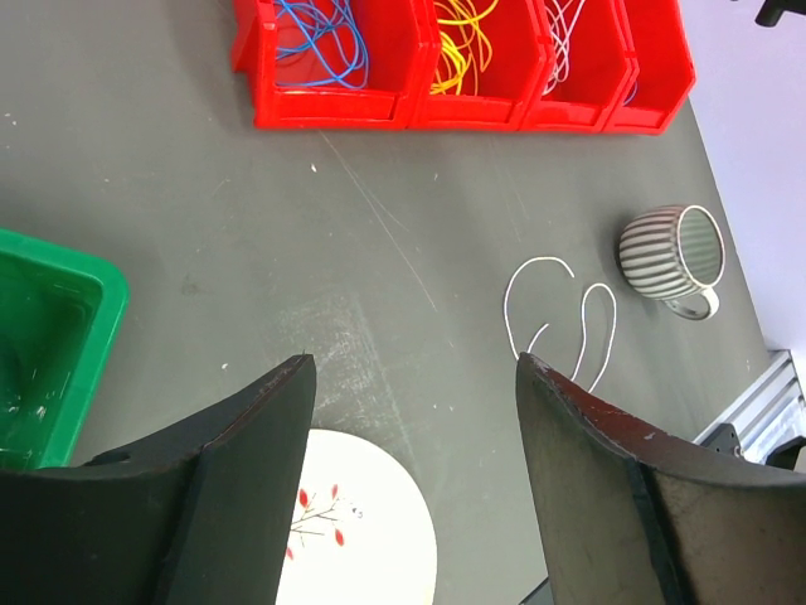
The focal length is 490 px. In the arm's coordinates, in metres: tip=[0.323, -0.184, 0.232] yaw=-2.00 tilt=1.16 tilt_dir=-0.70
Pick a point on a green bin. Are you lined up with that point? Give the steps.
Green bin: at (63, 296)
Going straight down, the gripper lands at: (252, 388)
Offset right in the picture: about -0.110 m
Offset up in the picture: about 0.046 m
Picture right, in the arm's axes = (cos(yaw), sin(yaw)) = (cos(-2.00), sin(-2.00)) = (-0.416, -0.909)
Picture up, in the arm's axes = (-sin(yaw), cos(yaw)) = (0.909, -0.416)
Move = offset right * picture right + offset up * picture up = -0.110 * (-0.416, -0.909) + 0.046 * (0.909, -0.416) = (0.088, 0.081) m
New position = tip + move = (0.323, -0.184) + (0.088, 0.081) = (0.411, -0.103) m
Distance to move = sqrt(0.088^2 + 0.081^2) = 0.120 m
Lined up (within 0.02 m)? 0.120 >= 0.02, so no
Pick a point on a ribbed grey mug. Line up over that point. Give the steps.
Ribbed grey mug: at (673, 246)
Going straight down, the gripper lands at: (252, 388)
Offset right in the picture: about 0.382 m
Offset up in the picture: about 0.143 m
Picture right, in the arm's axes = (cos(yaw), sin(yaw)) = (cos(-2.00), sin(-2.00)) = (-0.416, -0.909)
Picture up, in the arm's axes = (-sin(yaw), cos(yaw)) = (0.909, -0.416)
Move = offset right * picture right + offset up * picture up = 0.382 * (-0.416, -0.909) + 0.143 * (0.909, -0.416) = (-0.029, -0.407) m
New position = tip + move = (0.323, -0.184) + (-0.029, -0.407) = (0.294, -0.591) m
Distance to move = sqrt((-0.029)^2 + (-0.407)^2) = 0.408 m
Lined up already (within 0.02 m)? 0.408 >= 0.02, so no
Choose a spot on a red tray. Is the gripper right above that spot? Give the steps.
Red tray: at (398, 40)
Going straight down, the gripper lands at: (252, 388)
Offset right in the picture: about 0.072 m
Offset up in the picture: about 0.247 m
Picture right, in the arm's axes = (cos(yaw), sin(yaw)) = (cos(-2.00), sin(-2.00)) = (-0.416, -0.909)
Picture up, in the arm's axes = (-sin(yaw), cos(yaw)) = (0.909, -0.416)
Move = offset right * picture right + offset up * picture up = 0.072 * (-0.416, -0.909) + 0.247 * (0.909, -0.416) = (0.195, -0.168) m
New position = tip + move = (0.323, -0.184) + (0.195, -0.168) = (0.518, -0.352) m
Distance to move = sqrt(0.195^2 + (-0.168)^2) = 0.257 m
Lined up (within 0.02 m)? 0.257 >= 0.02, so no
